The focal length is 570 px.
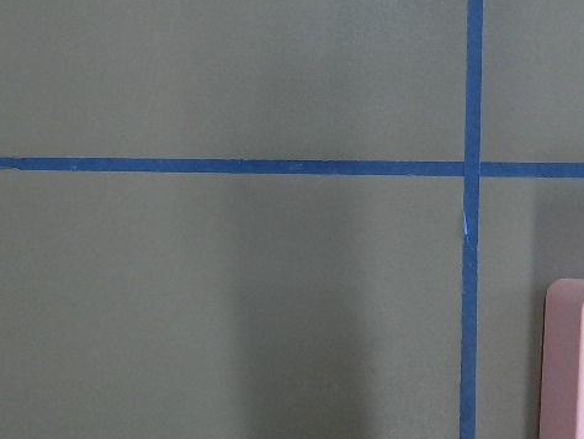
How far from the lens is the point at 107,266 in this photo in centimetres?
43.3

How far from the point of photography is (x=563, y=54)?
37.3 cm

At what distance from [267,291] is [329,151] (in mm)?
110

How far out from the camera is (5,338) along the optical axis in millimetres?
449

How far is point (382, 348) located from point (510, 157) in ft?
0.52

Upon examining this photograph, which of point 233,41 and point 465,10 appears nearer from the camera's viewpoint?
point 465,10

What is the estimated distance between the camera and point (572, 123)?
0.37 m

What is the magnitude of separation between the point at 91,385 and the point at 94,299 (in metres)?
0.06

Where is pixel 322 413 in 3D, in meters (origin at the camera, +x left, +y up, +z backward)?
(-0.021, -0.136, -0.408)

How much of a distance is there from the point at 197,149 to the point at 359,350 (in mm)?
185

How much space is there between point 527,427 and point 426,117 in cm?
21.9

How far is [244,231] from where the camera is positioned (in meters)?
0.41

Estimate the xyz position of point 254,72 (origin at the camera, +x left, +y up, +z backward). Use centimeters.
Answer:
(2.7, 10.7, -41.0)

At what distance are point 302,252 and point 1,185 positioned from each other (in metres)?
0.24

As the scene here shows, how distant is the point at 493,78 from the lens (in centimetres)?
38.2

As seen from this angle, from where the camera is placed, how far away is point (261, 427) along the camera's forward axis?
1.362 feet

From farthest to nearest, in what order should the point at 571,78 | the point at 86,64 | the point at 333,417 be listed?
the point at 86,64 > the point at 333,417 > the point at 571,78

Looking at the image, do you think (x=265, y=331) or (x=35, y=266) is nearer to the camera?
(x=265, y=331)

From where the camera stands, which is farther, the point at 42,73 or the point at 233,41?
the point at 42,73

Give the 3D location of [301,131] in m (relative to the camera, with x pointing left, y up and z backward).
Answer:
(-0.007, 0.063, -0.406)

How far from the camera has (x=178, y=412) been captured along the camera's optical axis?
42.6 cm

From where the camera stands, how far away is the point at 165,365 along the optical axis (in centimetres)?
42.7

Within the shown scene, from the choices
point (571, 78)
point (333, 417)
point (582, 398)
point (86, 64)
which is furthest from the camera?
point (86, 64)
